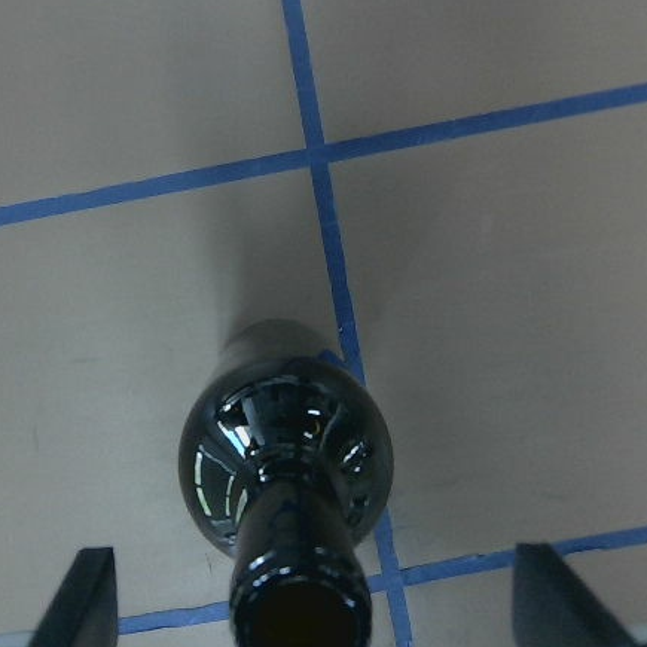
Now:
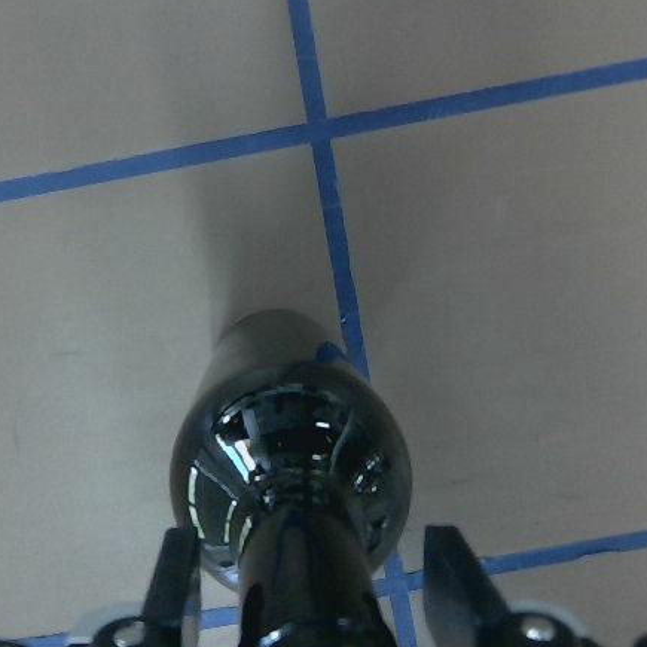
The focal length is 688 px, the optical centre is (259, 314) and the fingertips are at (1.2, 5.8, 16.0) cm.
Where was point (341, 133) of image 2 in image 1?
[338, 157]
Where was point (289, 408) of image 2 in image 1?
[284, 396]
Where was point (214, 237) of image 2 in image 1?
[221, 253]
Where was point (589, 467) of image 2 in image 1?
[575, 469]
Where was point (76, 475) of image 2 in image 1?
[92, 473]
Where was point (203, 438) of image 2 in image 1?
[206, 425]
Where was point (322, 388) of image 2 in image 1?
[314, 381]
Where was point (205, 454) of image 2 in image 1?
[209, 439]
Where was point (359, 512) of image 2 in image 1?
[343, 486]
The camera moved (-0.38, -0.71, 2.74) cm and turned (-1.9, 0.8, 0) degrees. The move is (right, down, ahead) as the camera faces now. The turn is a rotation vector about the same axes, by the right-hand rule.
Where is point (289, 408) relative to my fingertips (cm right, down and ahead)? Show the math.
In image 1: (284, 396)
Lens distortion: small
Corrected for the turn = (284, 396) rotated by (1.9, -0.8, 0) degrees = (274, 373)
Shift in y = 373 − 408 = -35 px
Pixels from centre = 373 − 314 = 59 px
Depth = (focal length × move down − pixels from centre × move ahead) / shift = (688 × (-0.71) − 59 × 2.74) / (-35) = (-488.48 − 161.66) / (-35) = -650.14 / (-35) = 18.6 cm
Right of the camera = (x − centre x) × depth / focal length = (289 − 259) × 18.6 / 688 = 0.8 cm
Down from the camera = (y − centre y) × depth / focal length = (408 − 314) × 18.6 / 688 = 2.5 cm
Offset = (right, down, depth) − fingertips = (0.8, 2.5, 18.6) − (1.2, 5.8, 16.0) = (-0.4, -3.3, 2.6) cm
Is that point where the fingertips would close? no
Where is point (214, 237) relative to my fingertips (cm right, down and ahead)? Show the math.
In image 1: (221, 253)
Lens distortion: small
Corrected for the turn = (221, 253) rotated by (1.9, -0.8, 0) degrees = (211, 230)
Shift in y = 230 − 237 = -7 px, too small to triangulate
Estimated depth ≈ 34.6 cm
Right of the camera = (x − centre x) × depth / focal length = (214 − 259) × 34.6 / 688 = -2.3 cm
Down from the camera = (y − centre y) × depth / focal length = (237 − 314) × 34.6 / 688 = -3.9 cm
Offset = (right, down, depth) − fingertips = (-2.3, -3.9, 34.6) − (1.2, 5.8, 16.0) = (-3.5, -9.7, 18.6) cm
Is that point where the fingertips would close? no
